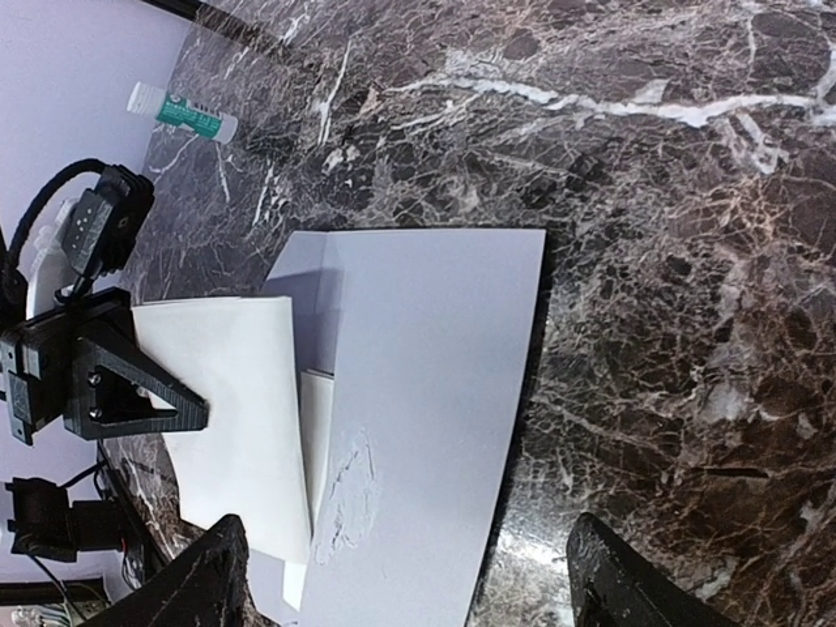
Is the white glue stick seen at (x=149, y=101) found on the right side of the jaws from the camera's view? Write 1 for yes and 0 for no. 0
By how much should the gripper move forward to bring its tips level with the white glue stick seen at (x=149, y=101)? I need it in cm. Roughly 24.2 centimeters ahead of the tips.
